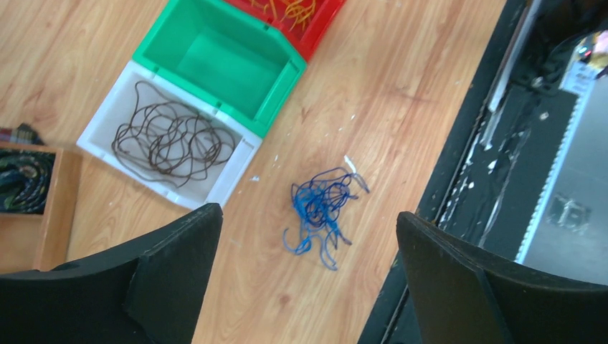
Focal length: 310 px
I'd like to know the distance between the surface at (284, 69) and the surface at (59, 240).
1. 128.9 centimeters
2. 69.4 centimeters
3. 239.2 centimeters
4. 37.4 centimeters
4

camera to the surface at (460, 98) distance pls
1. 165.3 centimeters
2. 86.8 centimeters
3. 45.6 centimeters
3

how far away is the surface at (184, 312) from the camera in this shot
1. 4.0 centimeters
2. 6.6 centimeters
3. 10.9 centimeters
3

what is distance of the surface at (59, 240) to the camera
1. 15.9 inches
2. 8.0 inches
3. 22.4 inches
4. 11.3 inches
1

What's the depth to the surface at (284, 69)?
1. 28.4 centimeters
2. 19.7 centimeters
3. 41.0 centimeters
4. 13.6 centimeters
3

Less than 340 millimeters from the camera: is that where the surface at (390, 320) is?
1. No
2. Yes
1

